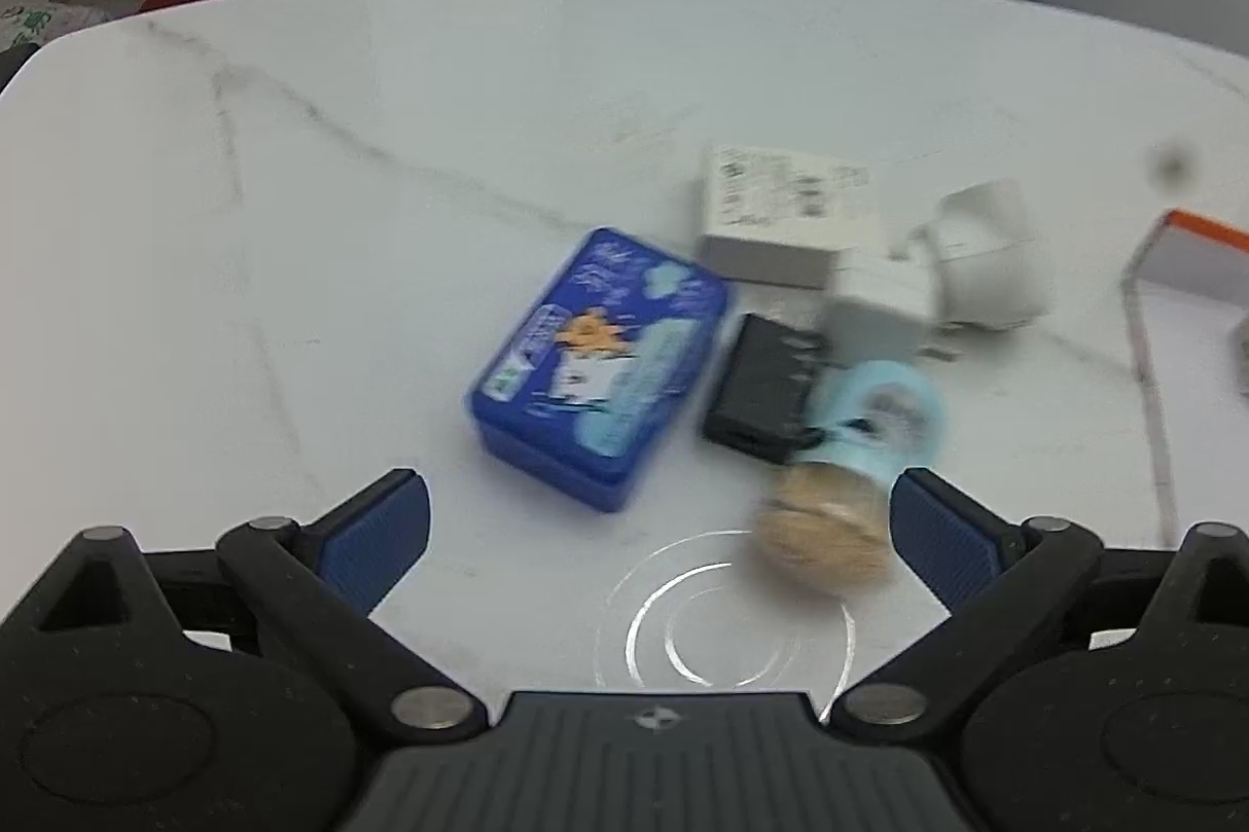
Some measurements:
how wide would u say the blue tin seen at column 600, row 364 is
[cm] No need to be exact. Answer in a sentence. Answer: The physical width of the blue tin seen at column 600, row 364 comes out to 6 cm.
What's the physical length of the blue tin seen at column 600, row 364, in cm? No need to be exact. Answer in a sentence. Answer: End to end, the blue tin seen at column 600, row 364 spans about 9 cm.
What distance separates the blue tin seen at column 600, row 364 from the camera, in cm? No need to be exact. Answer in a sentence. Answer: By my estimate, the blue tin seen at column 600, row 364 is 24 cm from the camera.
